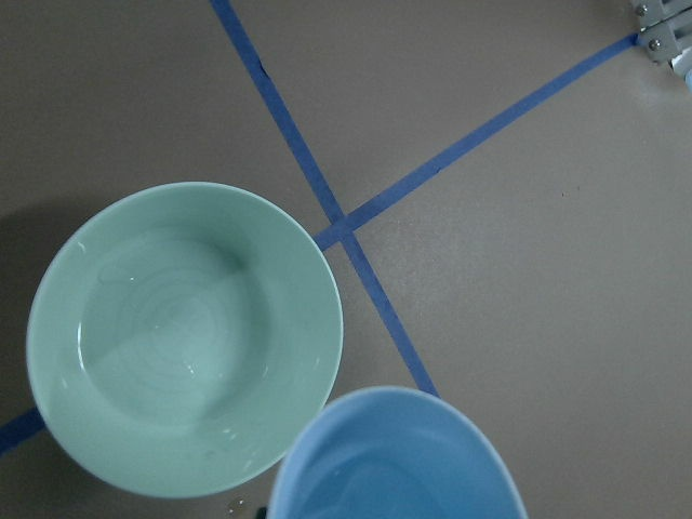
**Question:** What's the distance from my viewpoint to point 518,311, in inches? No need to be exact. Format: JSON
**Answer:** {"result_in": 13}

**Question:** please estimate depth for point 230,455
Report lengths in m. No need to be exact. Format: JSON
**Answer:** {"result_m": 0.20}

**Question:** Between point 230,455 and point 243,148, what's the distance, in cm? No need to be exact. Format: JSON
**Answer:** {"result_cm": 14}

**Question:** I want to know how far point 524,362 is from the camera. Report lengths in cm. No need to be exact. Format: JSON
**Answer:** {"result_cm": 34}

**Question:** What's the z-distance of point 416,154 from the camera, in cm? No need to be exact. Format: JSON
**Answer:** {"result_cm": 30}

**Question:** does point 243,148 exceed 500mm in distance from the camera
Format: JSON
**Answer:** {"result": false}

